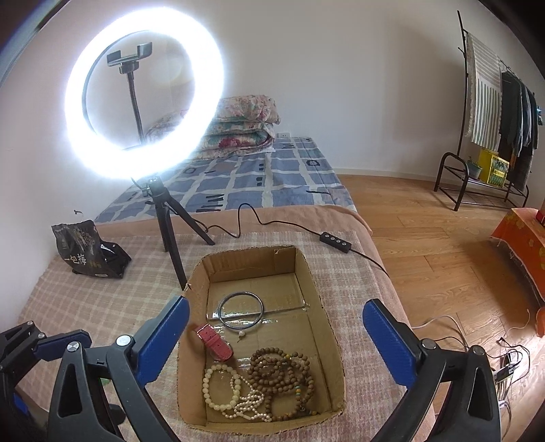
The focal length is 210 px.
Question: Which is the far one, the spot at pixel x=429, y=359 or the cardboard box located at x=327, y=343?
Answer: cardboard box located at x=327, y=343

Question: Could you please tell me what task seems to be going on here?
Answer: Sorting jewellery in a box

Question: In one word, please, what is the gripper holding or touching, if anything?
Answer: Nothing

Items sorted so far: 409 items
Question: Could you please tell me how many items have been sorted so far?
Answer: So far, 409 items have been sorted.

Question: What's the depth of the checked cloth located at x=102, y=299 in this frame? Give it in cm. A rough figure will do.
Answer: 32

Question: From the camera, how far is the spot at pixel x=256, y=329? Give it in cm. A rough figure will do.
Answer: 28

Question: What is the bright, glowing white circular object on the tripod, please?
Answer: A ring light

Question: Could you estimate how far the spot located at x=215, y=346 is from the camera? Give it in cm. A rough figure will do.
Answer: 21

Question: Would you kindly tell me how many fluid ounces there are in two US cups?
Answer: There are 16 US fluid ounces in two US cups.

